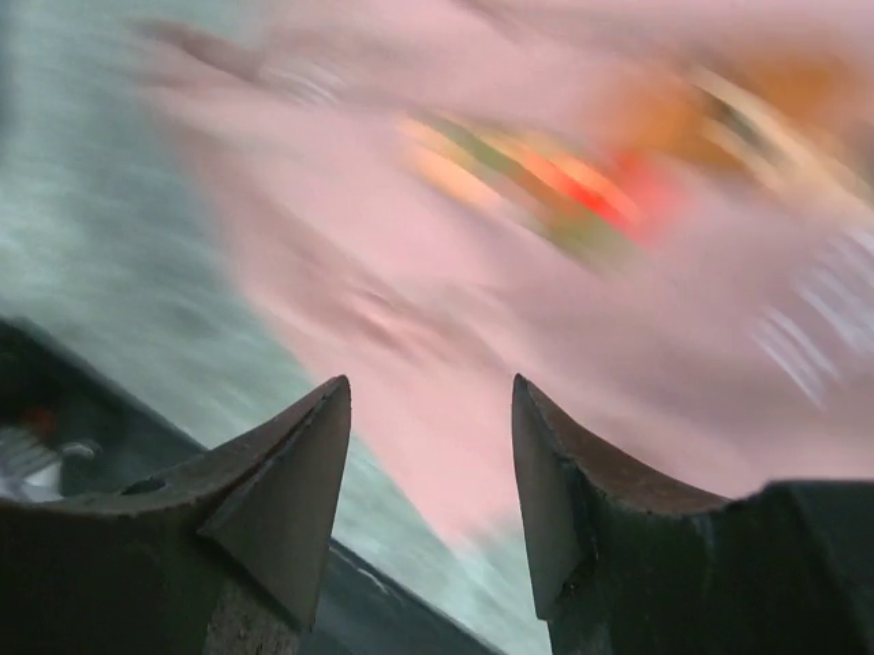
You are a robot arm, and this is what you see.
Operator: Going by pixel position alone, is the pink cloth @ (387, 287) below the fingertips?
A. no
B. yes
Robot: A
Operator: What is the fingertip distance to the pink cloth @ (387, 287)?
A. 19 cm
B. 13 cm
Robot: B
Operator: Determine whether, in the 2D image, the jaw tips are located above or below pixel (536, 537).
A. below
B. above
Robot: B
